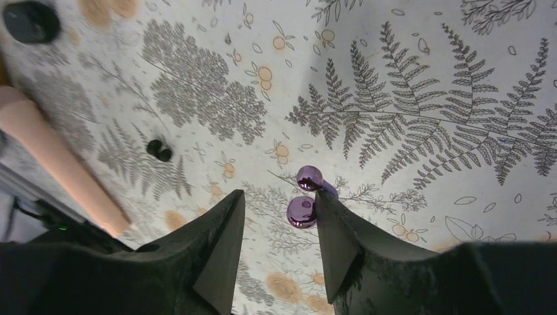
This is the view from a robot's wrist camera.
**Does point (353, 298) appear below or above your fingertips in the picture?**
below

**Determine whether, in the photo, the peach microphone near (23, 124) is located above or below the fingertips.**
above

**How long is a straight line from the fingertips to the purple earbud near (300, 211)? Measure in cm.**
1.4 cm

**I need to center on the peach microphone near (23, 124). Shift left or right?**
left

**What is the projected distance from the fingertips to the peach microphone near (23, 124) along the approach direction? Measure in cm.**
17.5 cm

